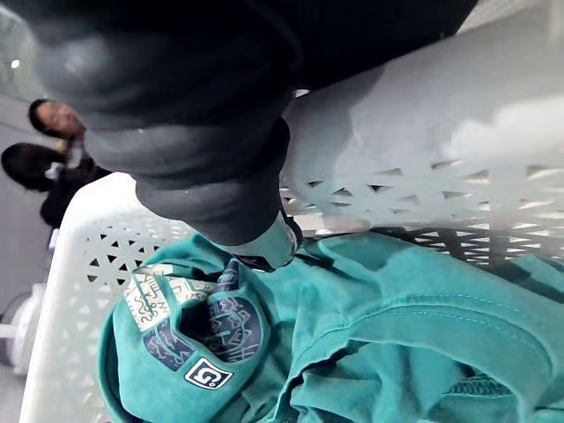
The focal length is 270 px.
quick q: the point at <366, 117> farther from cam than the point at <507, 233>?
No

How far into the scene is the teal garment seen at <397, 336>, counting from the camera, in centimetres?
~11 cm

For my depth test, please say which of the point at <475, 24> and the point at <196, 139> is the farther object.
The point at <475, 24>

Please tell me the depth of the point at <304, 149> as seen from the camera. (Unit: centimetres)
~8 cm

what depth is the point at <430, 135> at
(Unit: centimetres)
~7 cm

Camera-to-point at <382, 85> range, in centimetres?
~7 cm

